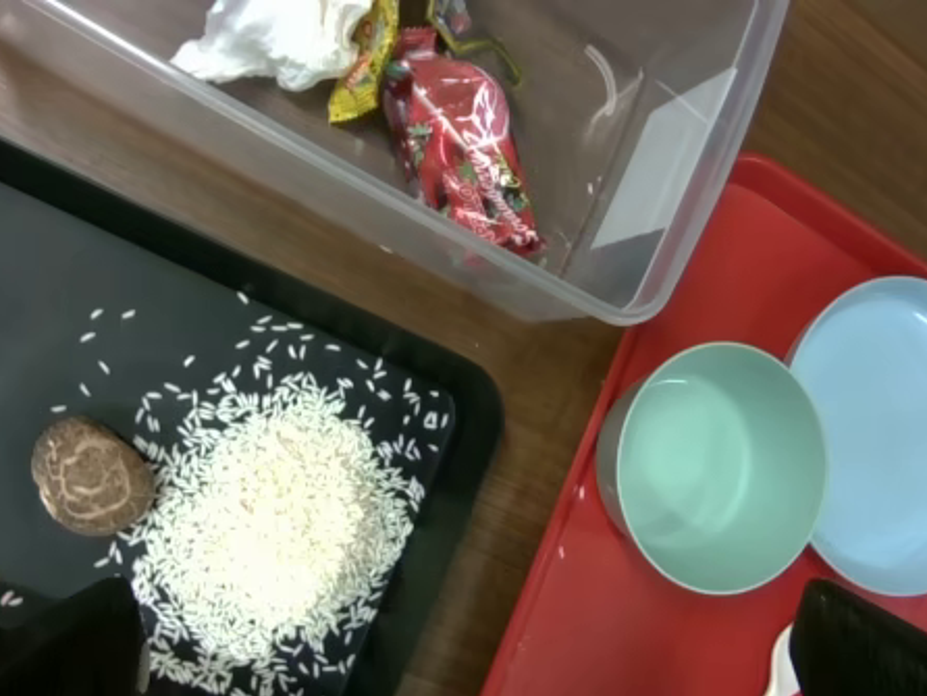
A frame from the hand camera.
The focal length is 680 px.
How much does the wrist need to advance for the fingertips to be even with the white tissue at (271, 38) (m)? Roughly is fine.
0.25 m from the fingertips.
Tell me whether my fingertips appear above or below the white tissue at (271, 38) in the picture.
In the picture, the fingertips are below the white tissue at (271, 38).
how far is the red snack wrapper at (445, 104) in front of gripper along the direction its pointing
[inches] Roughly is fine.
Around 10 in to go.
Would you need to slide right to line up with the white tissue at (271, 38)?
No.
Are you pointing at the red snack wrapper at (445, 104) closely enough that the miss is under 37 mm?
No.
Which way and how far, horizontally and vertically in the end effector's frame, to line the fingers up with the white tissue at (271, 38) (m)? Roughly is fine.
Go 0.09 m left and 0.08 m up.
